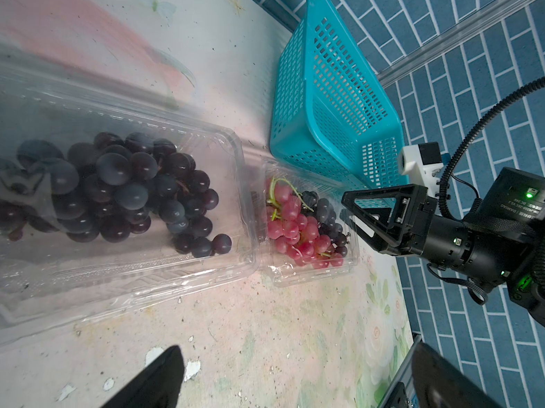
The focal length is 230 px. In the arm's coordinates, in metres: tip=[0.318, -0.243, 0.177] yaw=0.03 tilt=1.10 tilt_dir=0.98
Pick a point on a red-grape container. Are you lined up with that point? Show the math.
Red-grape container: at (47, 281)
Spot straight below the gripper: (151, 323)
Error right in the image ≈ -0.070 m
Error up in the image ≈ 0.028 m
Image right, in the arm's axes = (cos(yaw), sin(yaw)) = (cos(0.03), sin(0.03)) = (1.000, 0.030)
Image up, in the arm's axes = (-sin(yaw), cos(yaw)) = (-0.030, 1.000)
Move = error right × image right + error up × image up = -0.070 × (1.000, 0.030) + 0.028 × (-0.030, 1.000) = (-0.071, 0.026) m
New position = tip + move = (0.318, -0.243) + (-0.071, 0.026) = (0.247, -0.217) m
Distance to move = √((-0.071)² + 0.026²) = 0.076 m
Lined up (within 0.02 m)? 0.076 ≥ 0.02, so no
